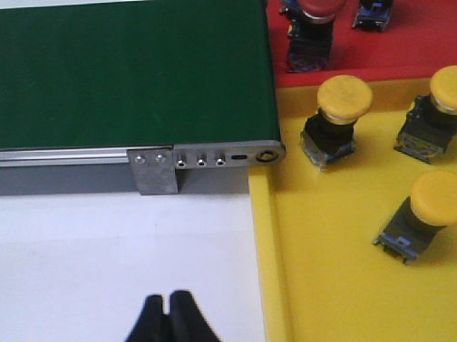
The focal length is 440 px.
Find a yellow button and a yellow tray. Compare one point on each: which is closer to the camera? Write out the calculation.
Yellow button: at (434, 190), depth: about 27.4 cm
Yellow tray: at (362, 323), depth: about 31.7 cm
Depths: 27.4 < 31.7
Closer: yellow button
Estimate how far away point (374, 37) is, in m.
0.435
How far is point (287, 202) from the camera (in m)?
0.367
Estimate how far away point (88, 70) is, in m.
0.361
